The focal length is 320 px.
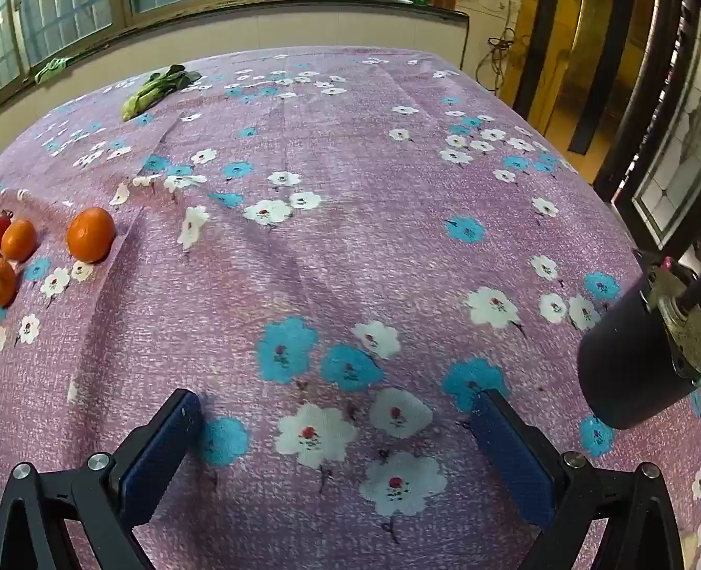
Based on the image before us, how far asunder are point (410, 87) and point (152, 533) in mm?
443

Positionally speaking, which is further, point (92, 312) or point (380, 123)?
point (380, 123)

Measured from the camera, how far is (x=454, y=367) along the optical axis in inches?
4.79

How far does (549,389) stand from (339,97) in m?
0.320

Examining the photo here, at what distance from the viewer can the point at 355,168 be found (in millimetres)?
206

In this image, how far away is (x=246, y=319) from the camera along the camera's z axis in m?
0.124

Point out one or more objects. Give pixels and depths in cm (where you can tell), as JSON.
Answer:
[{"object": "lone orange", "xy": [91, 234], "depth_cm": 13.6}, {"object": "black cylinder", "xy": [636, 352]}]

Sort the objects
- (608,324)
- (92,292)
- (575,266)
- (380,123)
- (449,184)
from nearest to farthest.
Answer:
1. (608,324)
2. (92,292)
3. (575,266)
4. (449,184)
5. (380,123)

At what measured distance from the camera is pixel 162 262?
0.147 m

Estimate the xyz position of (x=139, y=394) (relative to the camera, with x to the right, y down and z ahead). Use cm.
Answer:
(-8.5, 4.4, 10.6)

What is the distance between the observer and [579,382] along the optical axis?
0.117m

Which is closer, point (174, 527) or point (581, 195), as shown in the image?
point (174, 527)

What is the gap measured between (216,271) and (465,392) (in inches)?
4.65

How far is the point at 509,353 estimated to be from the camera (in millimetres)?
126

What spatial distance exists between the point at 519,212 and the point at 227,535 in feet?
0.752

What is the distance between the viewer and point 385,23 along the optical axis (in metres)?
0.910

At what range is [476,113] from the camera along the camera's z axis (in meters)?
0.292

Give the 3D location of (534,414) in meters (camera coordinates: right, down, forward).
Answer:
(0.075, 0.051, 0.109)
